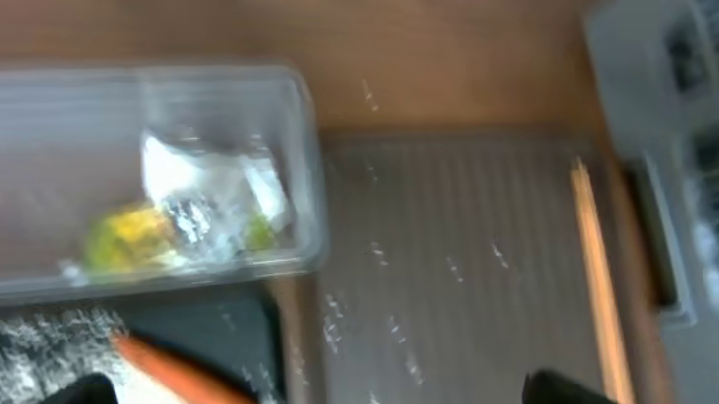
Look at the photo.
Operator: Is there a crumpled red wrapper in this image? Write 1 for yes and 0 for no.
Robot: 0
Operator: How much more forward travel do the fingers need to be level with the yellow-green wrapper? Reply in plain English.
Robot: About 8.7in.
